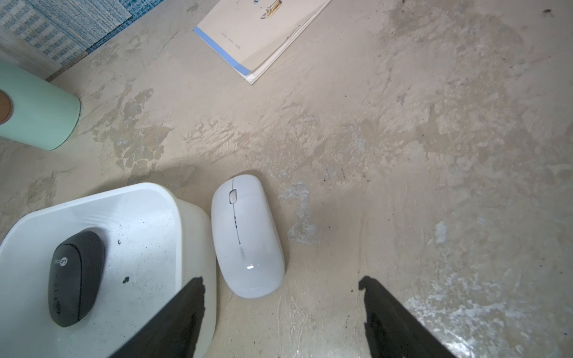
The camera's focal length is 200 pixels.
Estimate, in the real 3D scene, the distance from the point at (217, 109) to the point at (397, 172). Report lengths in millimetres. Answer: It comes to 226 mm.
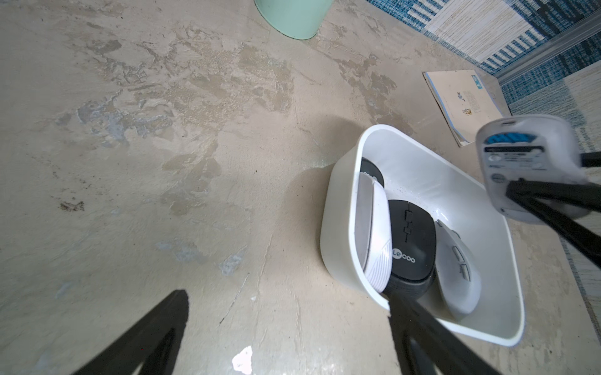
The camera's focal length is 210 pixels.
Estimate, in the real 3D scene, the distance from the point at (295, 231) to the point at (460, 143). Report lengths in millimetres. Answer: It comes to 395 mm.
